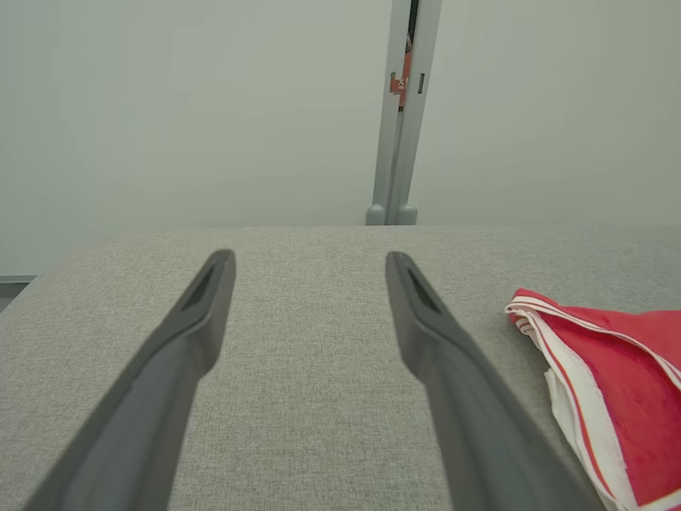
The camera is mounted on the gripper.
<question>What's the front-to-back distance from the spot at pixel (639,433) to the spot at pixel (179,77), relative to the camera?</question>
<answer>39.4 cm</answer>
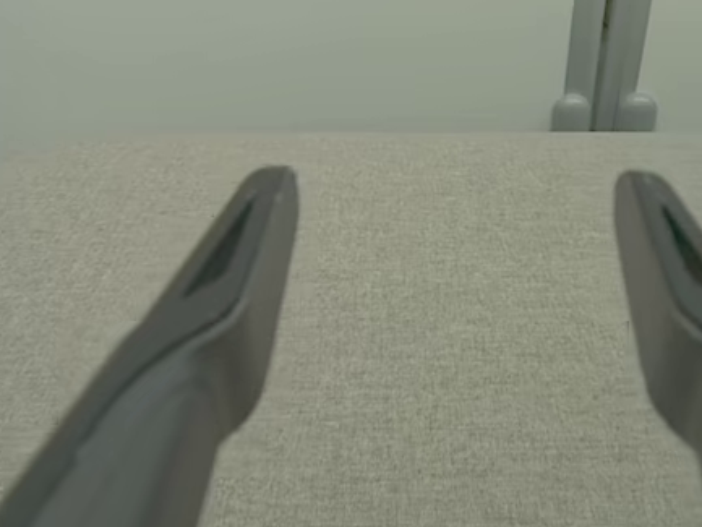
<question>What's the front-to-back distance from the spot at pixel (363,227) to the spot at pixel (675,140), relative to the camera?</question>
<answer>7.4 cm</answer>
